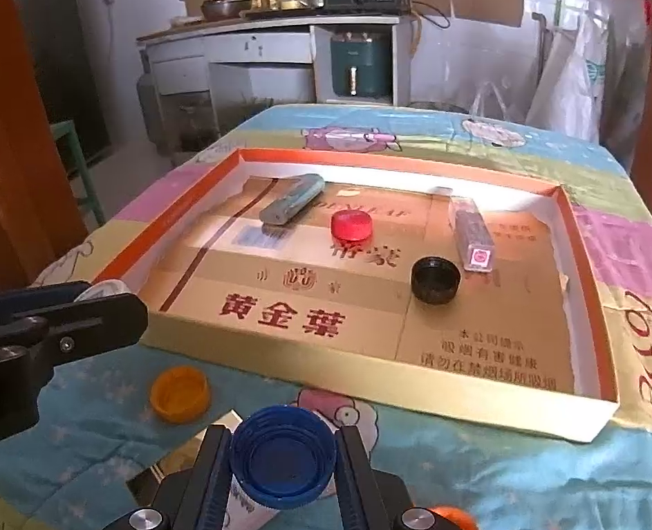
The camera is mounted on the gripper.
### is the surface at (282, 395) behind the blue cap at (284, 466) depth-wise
yes

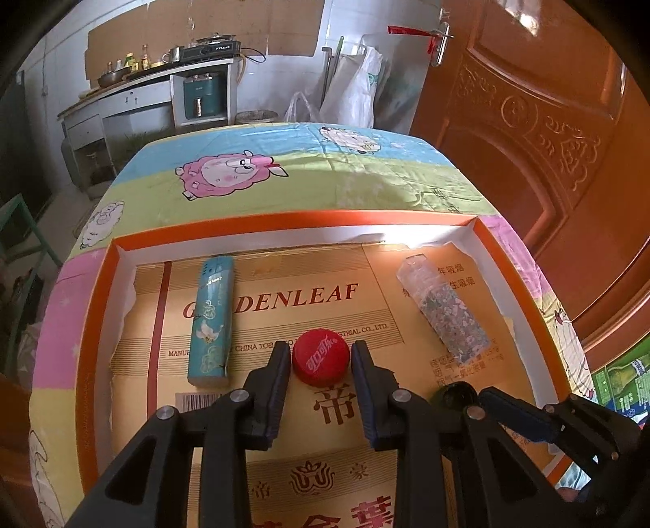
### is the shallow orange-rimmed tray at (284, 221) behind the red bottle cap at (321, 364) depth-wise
yes

